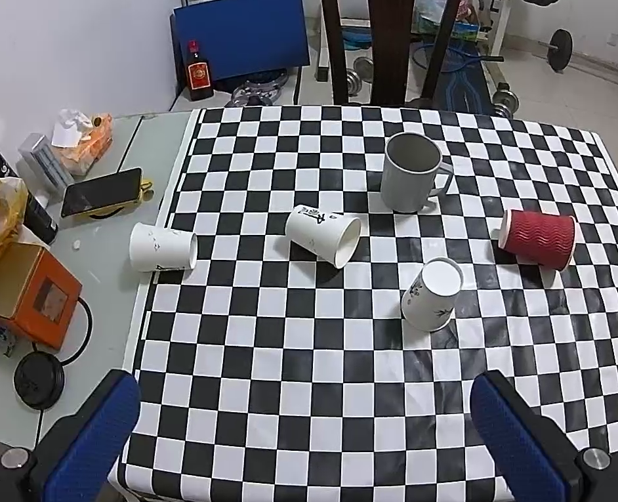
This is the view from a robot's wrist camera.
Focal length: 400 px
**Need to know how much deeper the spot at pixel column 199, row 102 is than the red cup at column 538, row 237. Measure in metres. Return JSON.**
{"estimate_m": 0.737}

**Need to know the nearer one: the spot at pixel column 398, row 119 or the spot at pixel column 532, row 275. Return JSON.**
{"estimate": "spot at pixel column 532, row 275"}

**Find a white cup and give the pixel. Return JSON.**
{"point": [432, 296]}

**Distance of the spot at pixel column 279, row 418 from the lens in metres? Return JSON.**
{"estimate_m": 0.455}

